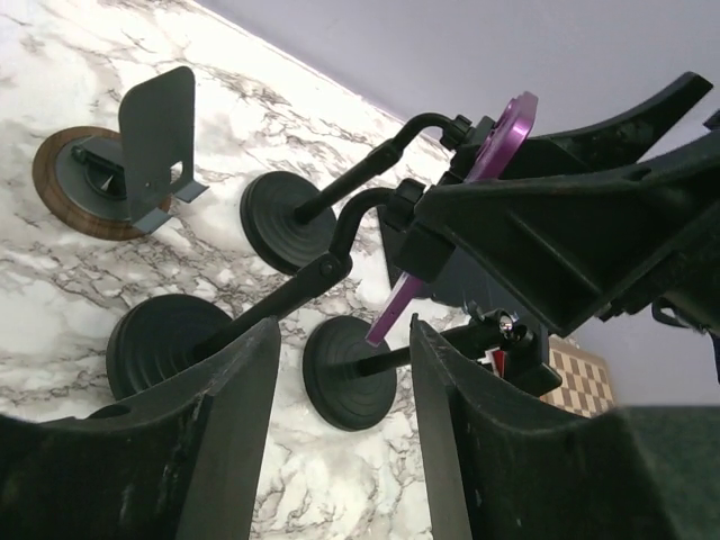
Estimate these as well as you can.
what depth is point (533,347) at
Round it.
Answer:
32 cm
please estimate depth for point (459,232)
Round it.
Answer:
19 cm
How far back from point (82,173) is point (414,437) along the optical axis? Round it.
Answer:
16 cm
Please compute the straight-line distance between point (248,241) and point (470,344). Round it.
Answer:
22 cm
In terms of depth, which comes first from the camera: point (174,515) or point (470,344)?
Answer:
Point (174,515)
how about point (248,241), is it farther than 20 cm from the camera
Answer:
Yes
